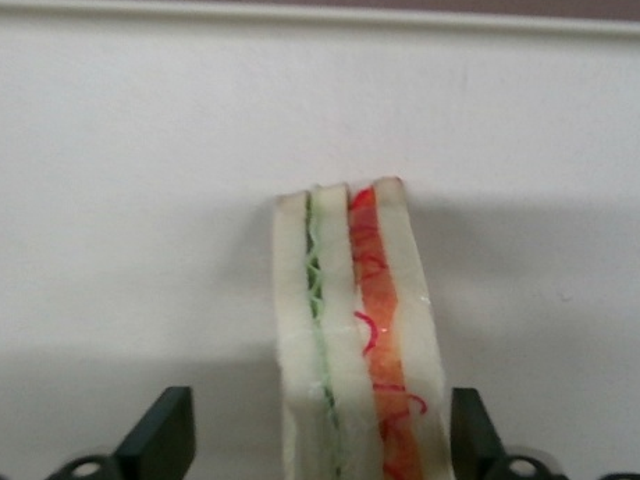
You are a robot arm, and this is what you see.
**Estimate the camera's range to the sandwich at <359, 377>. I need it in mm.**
roughly 143 mm

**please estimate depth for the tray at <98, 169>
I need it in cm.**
roughly 20.6 cm

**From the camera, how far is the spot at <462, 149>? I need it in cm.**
roughly 20.3 cm

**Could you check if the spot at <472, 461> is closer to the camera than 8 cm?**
no

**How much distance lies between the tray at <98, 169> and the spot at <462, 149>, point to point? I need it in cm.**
roughly 13.7 cm

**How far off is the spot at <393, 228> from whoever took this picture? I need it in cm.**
roughly 17.4 cm

